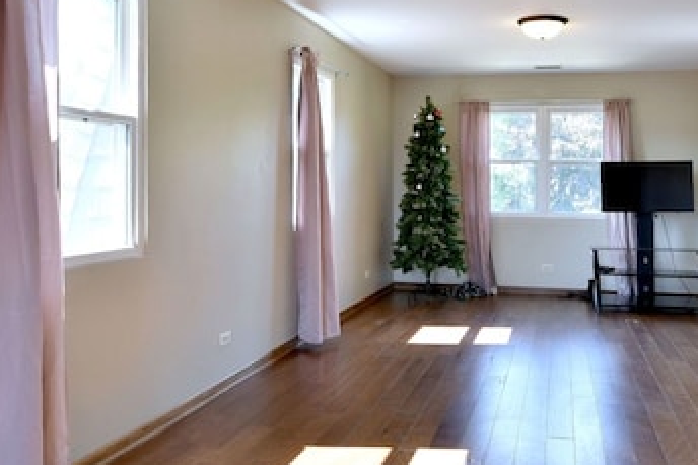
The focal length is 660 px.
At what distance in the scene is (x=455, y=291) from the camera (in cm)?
736

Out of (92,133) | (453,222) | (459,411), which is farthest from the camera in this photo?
(453,222)

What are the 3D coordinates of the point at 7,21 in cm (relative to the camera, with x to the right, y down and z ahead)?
(-113, -72, 236)

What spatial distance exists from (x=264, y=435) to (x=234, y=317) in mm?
986

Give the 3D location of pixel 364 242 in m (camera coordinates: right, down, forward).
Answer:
(0.18, 0.09, 6.84)

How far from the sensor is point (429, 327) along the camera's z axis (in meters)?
5.80

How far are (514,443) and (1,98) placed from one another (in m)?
2.56

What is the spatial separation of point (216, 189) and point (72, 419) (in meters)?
1.46

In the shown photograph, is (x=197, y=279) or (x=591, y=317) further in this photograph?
(x=591, y=317)

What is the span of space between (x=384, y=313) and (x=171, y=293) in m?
3.17

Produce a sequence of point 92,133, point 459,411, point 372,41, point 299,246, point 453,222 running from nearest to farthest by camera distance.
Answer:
1. point 92,133
2. point 459,411
3. point 299,246
4. point 372,41
5. point 453,222

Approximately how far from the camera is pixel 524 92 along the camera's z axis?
24.0 ft

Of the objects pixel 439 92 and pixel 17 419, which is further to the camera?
pixel 439 92

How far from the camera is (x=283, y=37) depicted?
480 centimetres

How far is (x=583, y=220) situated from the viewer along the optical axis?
7229 mm

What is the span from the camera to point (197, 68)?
376cm

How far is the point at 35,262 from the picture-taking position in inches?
96.2

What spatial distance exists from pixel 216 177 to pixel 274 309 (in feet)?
3.98

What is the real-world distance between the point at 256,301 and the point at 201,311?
2.16 feet

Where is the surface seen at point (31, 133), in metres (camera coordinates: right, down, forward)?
(-1.06, -0.35, 2.41)

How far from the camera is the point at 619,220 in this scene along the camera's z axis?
693 centimetres

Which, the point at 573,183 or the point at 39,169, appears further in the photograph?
the point at 573,183

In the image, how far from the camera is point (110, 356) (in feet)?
10.4
